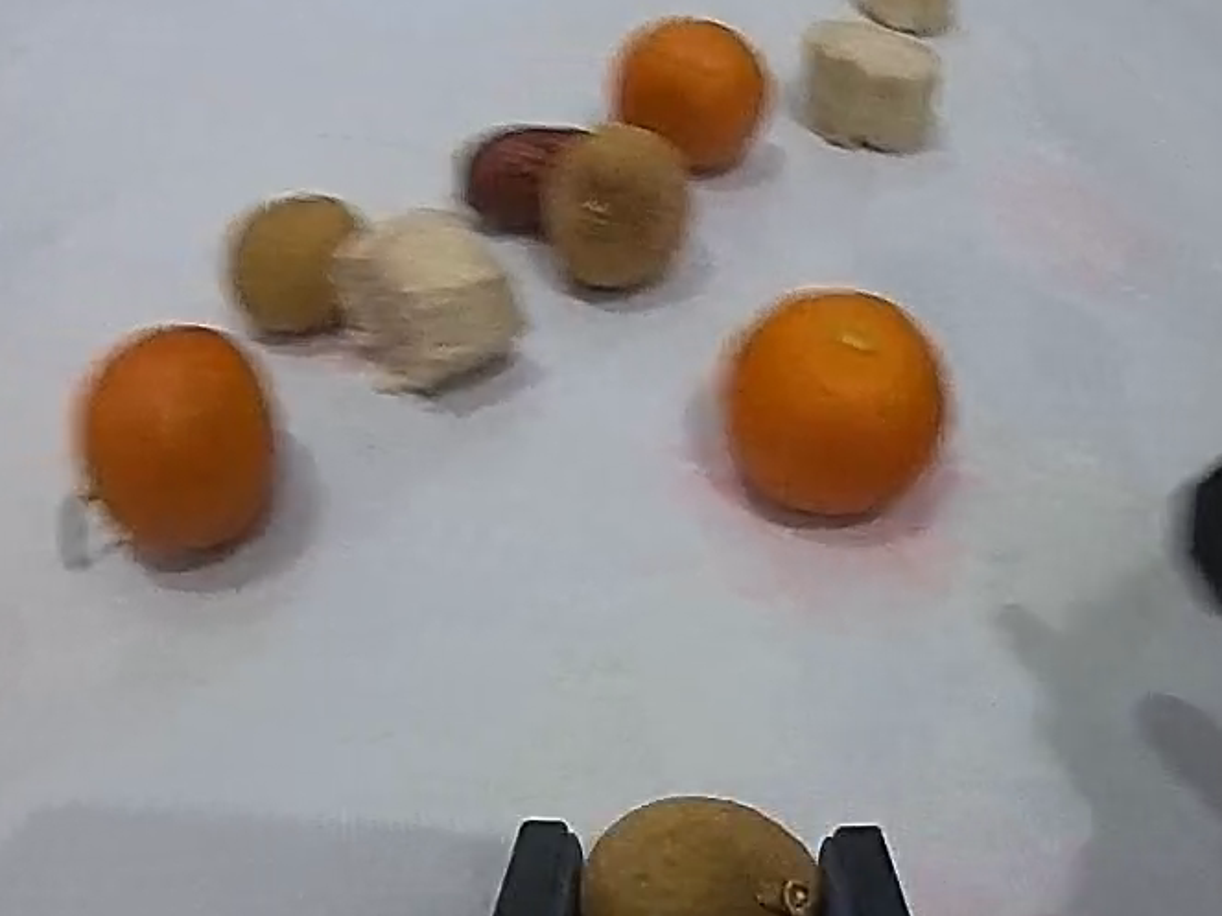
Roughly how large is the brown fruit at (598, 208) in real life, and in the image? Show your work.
True size ≈ 2.5 cm
Endpoints: (544, 208), (688, 208)
Size in the image = 688 - 544 = 144 px
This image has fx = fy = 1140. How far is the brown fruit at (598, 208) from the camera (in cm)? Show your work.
Depth = focal length · true size / size in the image = 1140 · 2.5 / 144 = 19.8 cm
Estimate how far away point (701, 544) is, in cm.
16.7
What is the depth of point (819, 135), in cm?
23.5
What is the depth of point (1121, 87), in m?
0.27
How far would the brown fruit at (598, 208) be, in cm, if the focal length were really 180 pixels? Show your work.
Depth = focal length · true size / size in the image = 180 · 2.5 / 144 = 3.1 cm
